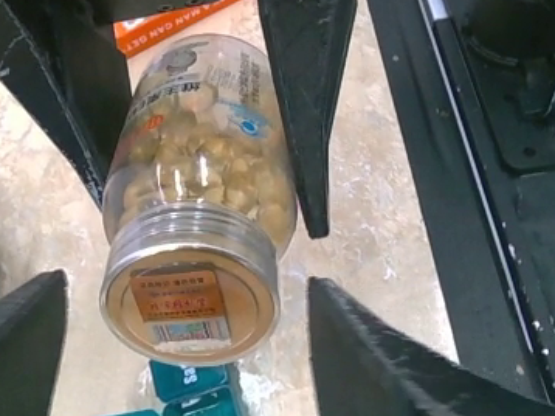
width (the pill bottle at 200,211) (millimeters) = 49
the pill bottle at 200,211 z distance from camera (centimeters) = 13.1
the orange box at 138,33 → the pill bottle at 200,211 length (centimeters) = 34.8
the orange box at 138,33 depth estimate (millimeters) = 451
